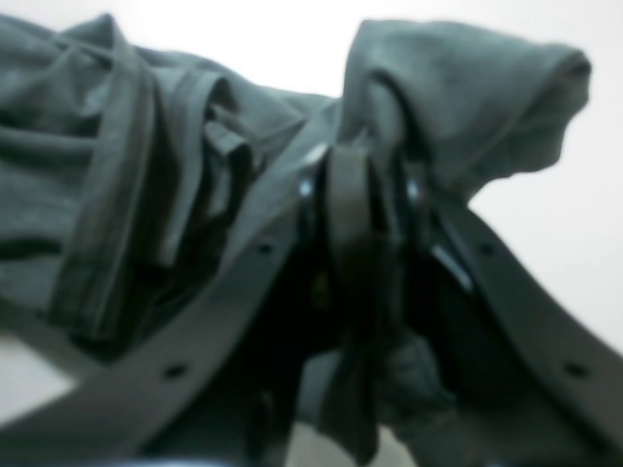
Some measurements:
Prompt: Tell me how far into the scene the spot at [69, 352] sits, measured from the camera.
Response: 229 mm.

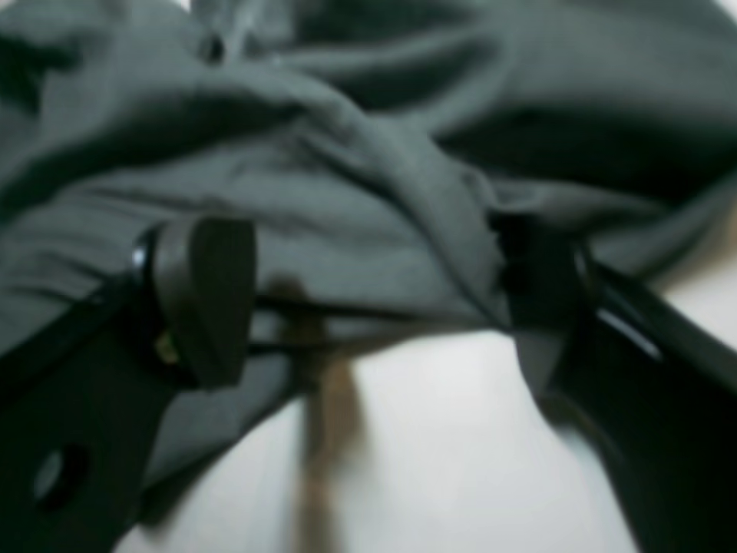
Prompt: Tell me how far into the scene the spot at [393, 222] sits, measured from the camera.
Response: 109 mm.

